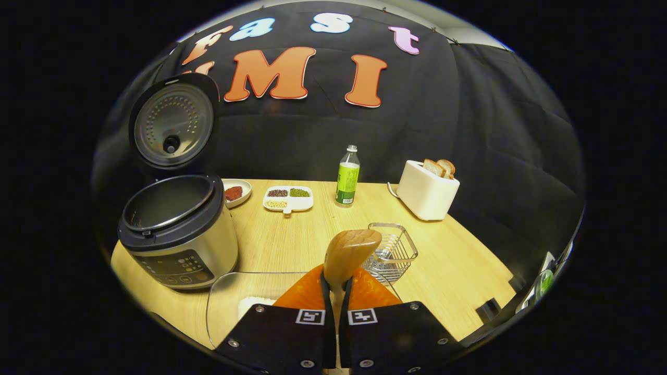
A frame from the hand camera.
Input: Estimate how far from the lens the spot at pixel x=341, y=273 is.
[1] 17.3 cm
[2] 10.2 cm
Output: 2
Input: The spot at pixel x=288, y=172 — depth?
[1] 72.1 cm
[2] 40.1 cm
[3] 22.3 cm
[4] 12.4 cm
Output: 1
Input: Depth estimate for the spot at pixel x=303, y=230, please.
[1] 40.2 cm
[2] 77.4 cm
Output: 1
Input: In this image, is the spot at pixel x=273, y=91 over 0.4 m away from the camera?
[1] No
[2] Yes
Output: 2
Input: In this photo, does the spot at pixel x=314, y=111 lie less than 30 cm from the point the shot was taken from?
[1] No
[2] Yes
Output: 1
